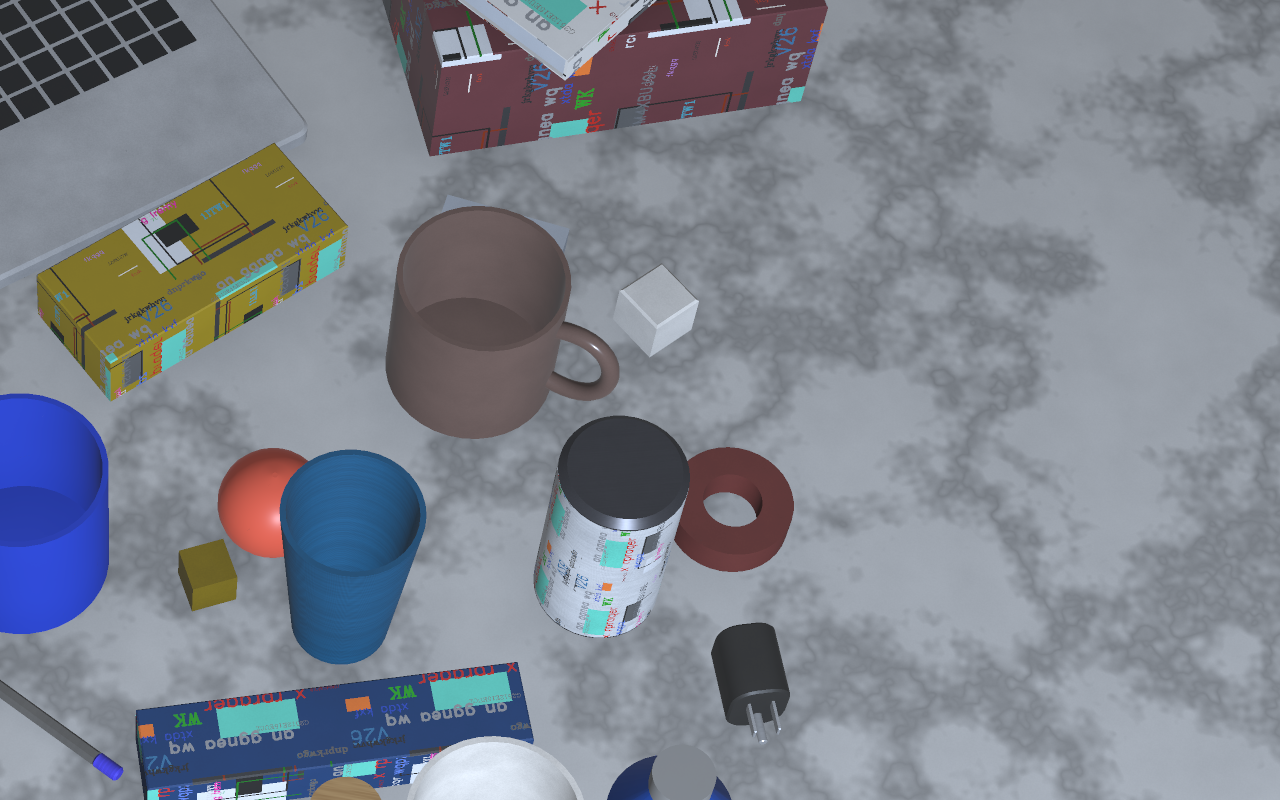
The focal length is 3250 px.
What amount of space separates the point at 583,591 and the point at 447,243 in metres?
0.214

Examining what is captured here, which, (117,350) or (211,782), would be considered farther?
(117,350)

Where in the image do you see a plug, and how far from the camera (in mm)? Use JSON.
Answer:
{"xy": [751, 676], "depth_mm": 1650}

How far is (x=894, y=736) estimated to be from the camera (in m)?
1.687

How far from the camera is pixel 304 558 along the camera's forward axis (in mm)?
1566

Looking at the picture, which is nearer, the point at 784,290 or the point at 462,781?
the point at 462,781

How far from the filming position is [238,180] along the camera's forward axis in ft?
5.798

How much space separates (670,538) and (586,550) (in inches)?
1.73

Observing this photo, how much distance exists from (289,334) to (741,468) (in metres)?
0.257

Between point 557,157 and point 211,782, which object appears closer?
point 211,782

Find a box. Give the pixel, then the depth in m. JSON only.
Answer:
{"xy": [191, 271], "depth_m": 1.732}

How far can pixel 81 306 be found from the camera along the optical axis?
171.1cm

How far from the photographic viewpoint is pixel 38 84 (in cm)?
181.7

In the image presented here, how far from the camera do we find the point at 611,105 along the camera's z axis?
1848 millimetres

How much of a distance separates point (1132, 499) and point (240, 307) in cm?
49.7

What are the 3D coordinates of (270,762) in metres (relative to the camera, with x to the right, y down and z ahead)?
(-0.181, 0.178, 1.594)

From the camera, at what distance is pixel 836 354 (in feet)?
5.932

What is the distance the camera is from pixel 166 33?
1.846 meters

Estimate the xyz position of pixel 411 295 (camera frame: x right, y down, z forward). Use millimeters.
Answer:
(-123, -56, 1756)
